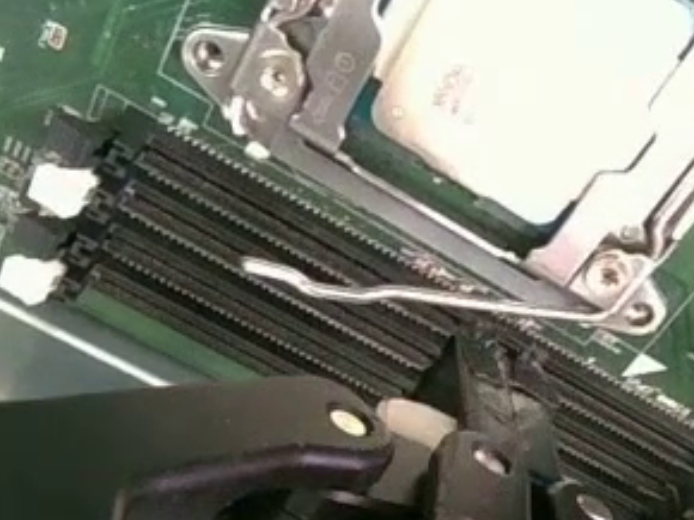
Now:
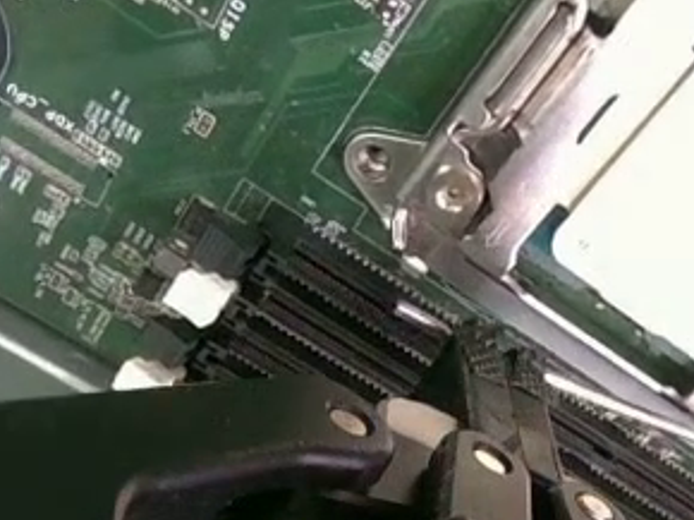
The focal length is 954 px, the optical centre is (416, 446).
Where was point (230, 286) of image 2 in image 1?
[89, 178]
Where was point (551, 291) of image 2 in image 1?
[385, 166]
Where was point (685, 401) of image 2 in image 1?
[525, 263]
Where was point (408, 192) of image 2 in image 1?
[238, 80]
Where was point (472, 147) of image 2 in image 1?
[288, 30]
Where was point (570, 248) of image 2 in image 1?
[389, 118]
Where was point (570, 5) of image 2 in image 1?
out of view
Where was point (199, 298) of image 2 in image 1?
[63, 192]
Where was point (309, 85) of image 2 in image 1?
out of view
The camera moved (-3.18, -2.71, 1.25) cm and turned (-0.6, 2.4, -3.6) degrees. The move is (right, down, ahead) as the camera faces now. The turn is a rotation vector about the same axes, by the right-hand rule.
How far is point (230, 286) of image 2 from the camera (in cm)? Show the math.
In image 1: (89, 178)
Lens distortion: small
Corrected for the turn = (89, 178) rotated by (0.6, -2.4, 3.6) degrees = (61, 141)
Disparity in x = 61 - 230 = -169 px
Pixels from centre = 61 - 416 = -355 px
Depth = (focal length * move right - pixels from centre * move ahead) / disparity = (954 * (-3.18) - (-355) * 1.25) / (-169) = (-3033.72 - (-443.75)) / (-169) = -2589.97 / (-169) = 15.3 cm
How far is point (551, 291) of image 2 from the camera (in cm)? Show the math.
In image 1: (385, 166)
Lens distortion: small
Corrected for the turn = (385, 166) rotated by (0.6, -2.4, 3.6) degrees = (363, 152)
Disparity in x = 363 - 551 = -188 px
Pixels from centre = 363 - 416 = -53 px
Depth = (focal length * move right - pixels from centre * move ahead) / disparity = (954 * (-3.18) - (-53) * 1.25) / (-188) = (-3033.72 - (-66.25)) / (-188) = -2967.47 / (-188) = 15.8 cm
